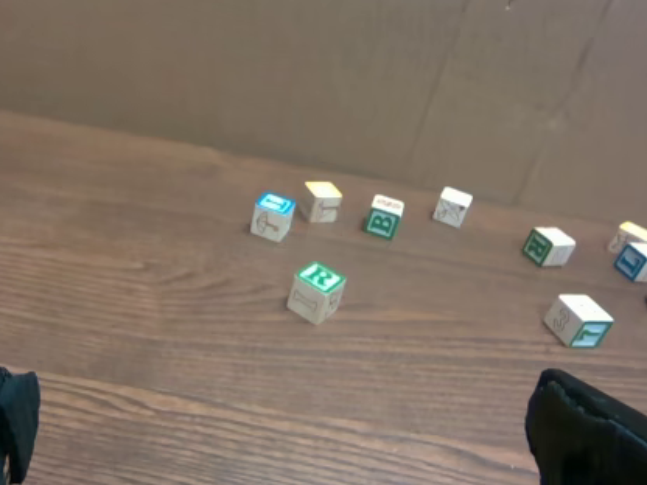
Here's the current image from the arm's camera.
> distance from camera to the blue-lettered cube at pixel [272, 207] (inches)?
I'd say 17.7 inches.
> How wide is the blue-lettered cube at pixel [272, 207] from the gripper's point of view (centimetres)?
3.5 centimetres or so.
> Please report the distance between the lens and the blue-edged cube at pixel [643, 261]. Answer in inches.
19.6 inches, roughly.
